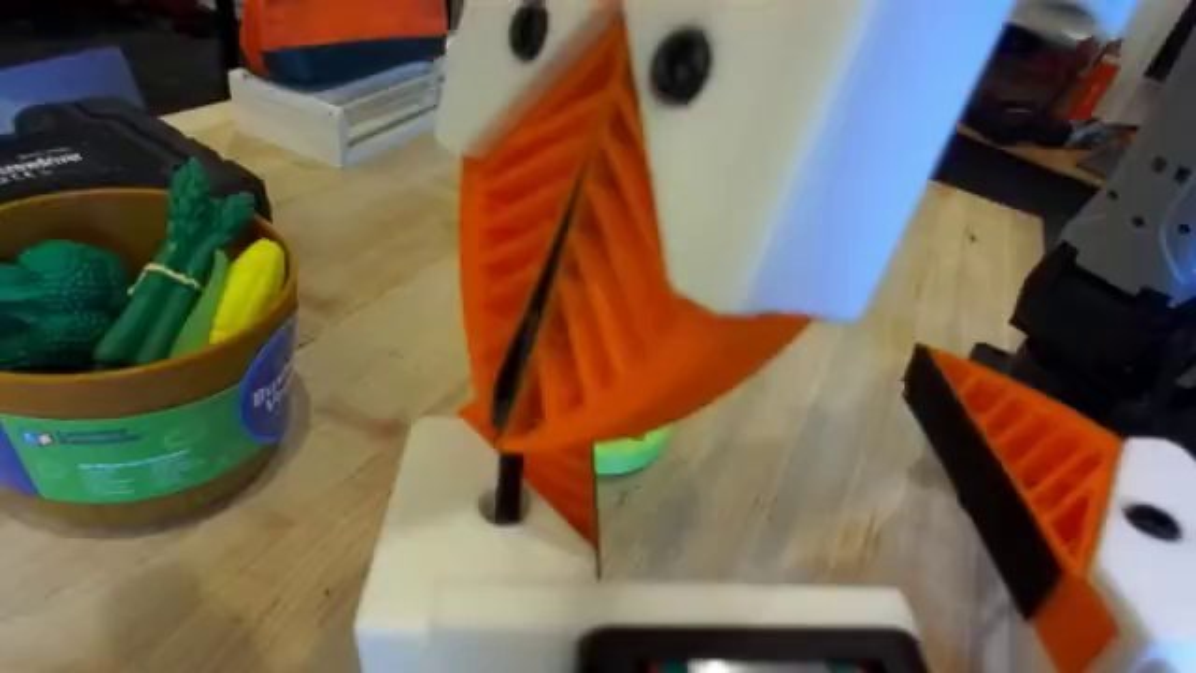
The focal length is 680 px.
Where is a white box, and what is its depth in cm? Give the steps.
Location: (335, 113)
Endpoints: (335, 86), (339, 168)
Size in pixels = √((339 - 335)² + (168 - 86)²) = 82 px
Real size ≈ 7.0 cm
Distance from the camera = focal length × real size / size in pixels = 680 × 7.0 / 82 = 58.0 cm
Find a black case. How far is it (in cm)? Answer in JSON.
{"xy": [113, 141], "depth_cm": 43.1}
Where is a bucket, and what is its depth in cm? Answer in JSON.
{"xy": [133, 372], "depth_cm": 23.5}
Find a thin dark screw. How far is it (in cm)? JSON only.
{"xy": [509, 490], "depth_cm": 13.2}
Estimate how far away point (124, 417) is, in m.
0.245
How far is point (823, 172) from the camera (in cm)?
9.2
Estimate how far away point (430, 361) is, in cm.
41.7
